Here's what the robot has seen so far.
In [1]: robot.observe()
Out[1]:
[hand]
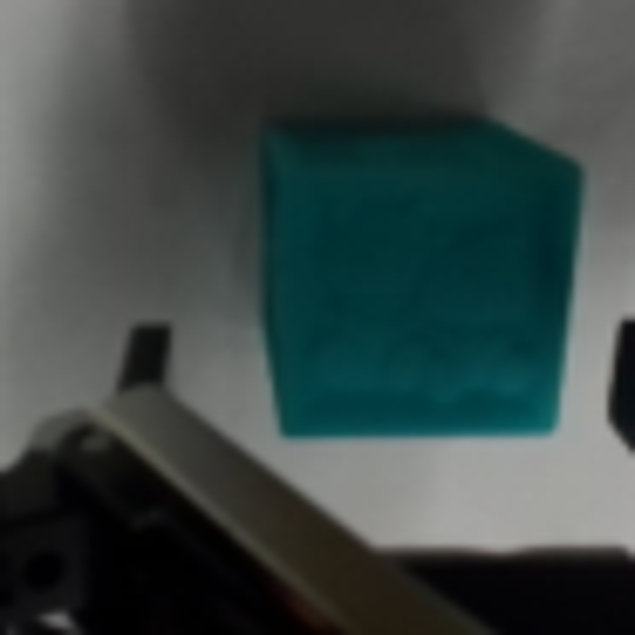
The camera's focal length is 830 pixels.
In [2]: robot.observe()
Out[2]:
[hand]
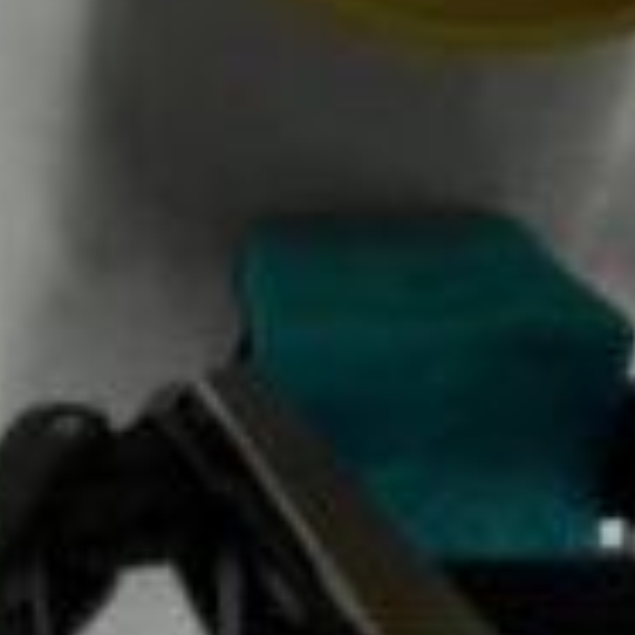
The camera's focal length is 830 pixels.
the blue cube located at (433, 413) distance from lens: 0.124m.
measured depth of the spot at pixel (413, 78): 0.158m.
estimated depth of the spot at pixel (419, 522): 0.131m.
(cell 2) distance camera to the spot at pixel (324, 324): 0.121m.
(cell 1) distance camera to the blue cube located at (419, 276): 0.160m.
